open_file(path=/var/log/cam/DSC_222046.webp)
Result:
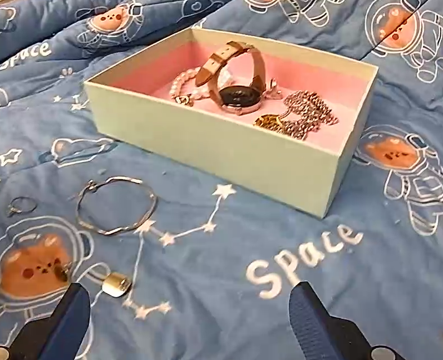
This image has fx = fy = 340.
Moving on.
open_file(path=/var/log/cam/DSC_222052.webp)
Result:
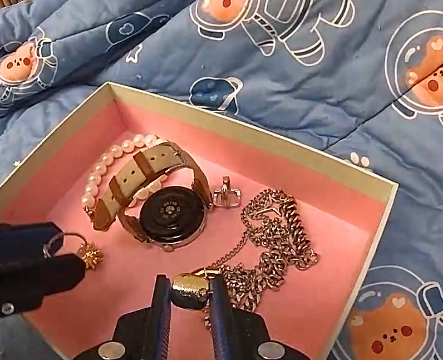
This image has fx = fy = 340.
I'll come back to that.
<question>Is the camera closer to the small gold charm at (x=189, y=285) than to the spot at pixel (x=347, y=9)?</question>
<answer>yes</answer>
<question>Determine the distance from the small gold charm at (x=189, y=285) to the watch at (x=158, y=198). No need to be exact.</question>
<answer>They're about 4 inches apart.</answer>
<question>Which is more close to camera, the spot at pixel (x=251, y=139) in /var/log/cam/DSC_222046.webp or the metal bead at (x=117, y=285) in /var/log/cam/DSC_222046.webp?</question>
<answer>Looks like the metal bead at (x=117, y=285) in /var/log/cam/DSC_222046.webp.</answer>
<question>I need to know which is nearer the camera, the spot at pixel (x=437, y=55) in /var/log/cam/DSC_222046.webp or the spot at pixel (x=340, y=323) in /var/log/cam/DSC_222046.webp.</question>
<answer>The spot at pixel (x=340, y=323) in /var/log/cam/DSC_222046.webp is nearer.</answer>
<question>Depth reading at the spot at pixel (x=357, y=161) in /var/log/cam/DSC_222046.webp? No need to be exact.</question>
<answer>Roughly 9 inches from the viewpoint.</answer>
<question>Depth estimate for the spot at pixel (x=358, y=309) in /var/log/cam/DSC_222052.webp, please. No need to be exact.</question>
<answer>It's about 6 inches away.</answer>
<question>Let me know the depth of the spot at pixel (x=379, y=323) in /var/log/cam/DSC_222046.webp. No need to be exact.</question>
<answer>Its depth is about 6 inches.</answer>
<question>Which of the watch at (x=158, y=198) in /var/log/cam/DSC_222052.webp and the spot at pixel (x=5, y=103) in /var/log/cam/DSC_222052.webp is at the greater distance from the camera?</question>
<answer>Probably the spot at pixel (x=5, y=103) in /var/log/cam/DSC_222052.webp.</answer>
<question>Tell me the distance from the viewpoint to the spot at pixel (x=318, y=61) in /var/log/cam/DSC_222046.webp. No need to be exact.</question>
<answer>The spot at pixel (x=318, y=61) in /var/log/cam/DSC_222046.webp sits about 11 inches away.</answer>
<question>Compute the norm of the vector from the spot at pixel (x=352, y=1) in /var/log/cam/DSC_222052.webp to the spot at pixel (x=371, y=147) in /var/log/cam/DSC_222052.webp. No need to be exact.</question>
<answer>Straight line: 4 inches.</answer>
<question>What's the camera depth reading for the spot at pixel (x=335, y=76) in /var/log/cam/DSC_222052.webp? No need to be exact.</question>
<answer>It's about 8 inches away.</answer>
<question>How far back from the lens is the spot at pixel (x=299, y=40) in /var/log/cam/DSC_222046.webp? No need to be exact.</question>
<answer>Its depth is about 13 inches.</answer>
